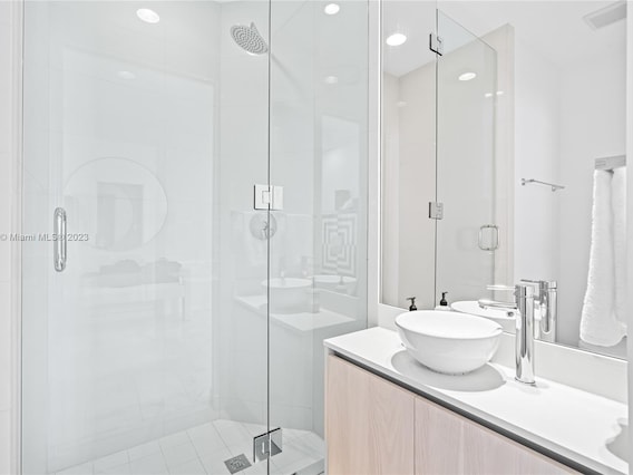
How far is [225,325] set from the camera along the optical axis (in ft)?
5.49

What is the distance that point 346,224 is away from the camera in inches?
63.3

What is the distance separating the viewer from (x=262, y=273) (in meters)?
1.59

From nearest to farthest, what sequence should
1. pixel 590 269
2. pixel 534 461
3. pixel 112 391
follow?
1. pixel 534 461
2. pixel 590 269
3. pixel 112 391

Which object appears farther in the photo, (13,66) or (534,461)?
(13,66)

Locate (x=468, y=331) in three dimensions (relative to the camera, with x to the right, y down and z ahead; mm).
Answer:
(544, 338, 1188)

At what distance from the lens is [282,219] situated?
1.55m

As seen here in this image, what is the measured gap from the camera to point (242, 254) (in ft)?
5.38

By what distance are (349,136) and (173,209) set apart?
95 cm

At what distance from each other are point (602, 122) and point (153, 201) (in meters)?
1.70

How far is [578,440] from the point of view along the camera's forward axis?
697 millimetres

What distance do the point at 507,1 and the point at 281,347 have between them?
1650 millimetres

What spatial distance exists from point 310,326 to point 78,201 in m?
1.15

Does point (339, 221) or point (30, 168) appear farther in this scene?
point (339, 221)

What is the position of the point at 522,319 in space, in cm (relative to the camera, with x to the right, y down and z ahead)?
(60, 24, 98)

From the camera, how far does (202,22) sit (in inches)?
63.8

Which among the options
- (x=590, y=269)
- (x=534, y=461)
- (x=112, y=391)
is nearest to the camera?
(x=534, y=461)

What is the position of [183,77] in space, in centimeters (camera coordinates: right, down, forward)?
(-66, -79, 157)

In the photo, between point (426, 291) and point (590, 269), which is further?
point (426, 291)

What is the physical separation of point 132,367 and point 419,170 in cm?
160

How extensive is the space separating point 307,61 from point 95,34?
3.04 feet

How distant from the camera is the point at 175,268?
1597 mm

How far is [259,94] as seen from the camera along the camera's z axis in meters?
1.59
